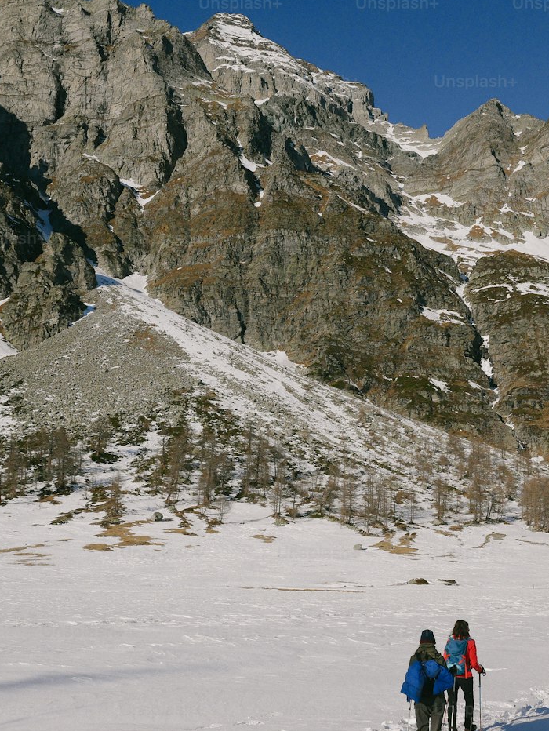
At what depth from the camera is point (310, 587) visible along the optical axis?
47052 millimetres

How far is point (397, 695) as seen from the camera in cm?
1429

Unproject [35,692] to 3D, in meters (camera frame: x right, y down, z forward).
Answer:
(-5.58, 7.79, 13.16)

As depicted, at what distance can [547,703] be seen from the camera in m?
13.5

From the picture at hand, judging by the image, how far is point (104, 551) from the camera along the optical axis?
6559 centimetres

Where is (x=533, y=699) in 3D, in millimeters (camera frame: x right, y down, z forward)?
(6895, 8995, 13908)

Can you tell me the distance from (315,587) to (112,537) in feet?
125

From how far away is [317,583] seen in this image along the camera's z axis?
164 ft

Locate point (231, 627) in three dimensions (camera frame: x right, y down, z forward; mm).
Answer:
(-1903, 12014, 24918)

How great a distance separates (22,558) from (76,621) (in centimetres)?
3880

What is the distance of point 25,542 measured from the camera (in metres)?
70.5

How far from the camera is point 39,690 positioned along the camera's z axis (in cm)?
1333

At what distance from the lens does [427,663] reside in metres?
10.2

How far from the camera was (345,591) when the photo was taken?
1765 inches
